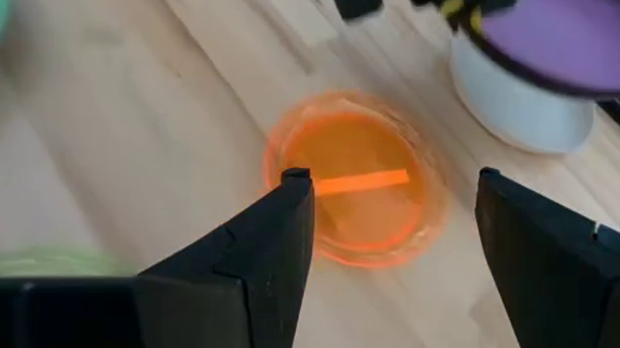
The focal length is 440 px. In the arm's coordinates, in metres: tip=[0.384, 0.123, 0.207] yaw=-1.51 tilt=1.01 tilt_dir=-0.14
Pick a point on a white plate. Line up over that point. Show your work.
White plate: pixel (521, 112)
Going straight down, the gripper lands at: (270, 331)
Offset right in the image: about 0.253 m
Offset up in the image: about 0.237 m
Image right, in the arm's axes = (cos(yaw), sin(yaw)) = (cos(-1.51), sin(-1.51)) = (0.061, -0.998)
Image up, in the arm's axes = (-sin(yaw), cos(yaw)) = (0.998, 0.061)
Move = offset right * image right + offset up * image up = 0.253 * (0.061, -0.998) + 0.237 * (0.998, 0.061) = (0.252, -0.238) m
Target = tip + move = (0.384, 0.123) + (0.252, -0.238) = (0.636, -0.115) m
Length of the move = sqrt(0.252^2 + (-0.238)^2) = 0.347 m
Lined up before moving (within 0.02 m)? 0.347 >= 0.02, so no
